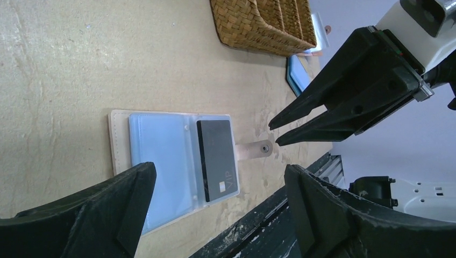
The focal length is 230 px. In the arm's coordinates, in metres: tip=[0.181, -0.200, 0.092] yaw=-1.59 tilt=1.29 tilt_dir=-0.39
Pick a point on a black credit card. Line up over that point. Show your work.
Black credit card: pixel (214, 130)
Going straight down, the gripper lands at: (143, 174)
Error right in the image: about 0.074 m
Error up in the image: about 0.053 m
Image right, in the arm's axes = (cos(yaw), sin(yaw)) = (cos(-1.59), sin(-1.59)) = (-0.019, -1.000)
Image up, in the arm's axes = (-sin(yaw), cos(yaw)) = (1.000, -0.019)
Move = error right * image right + error up * image up = 0.074 * (-0.019, -1.000) + 0.053 * (1.000, -0.019) = (0.052, -0.075) m
Goal = tip + move = (0.181, -0.200) + (0.052, -0.075) = (0.233, -0.275) m
Distance to move = sqrt(0.052^2 + (-0.075)^2) = 0.091 m
Lined up already (within 0.02 m)? 0.091 >= 0.02, so no
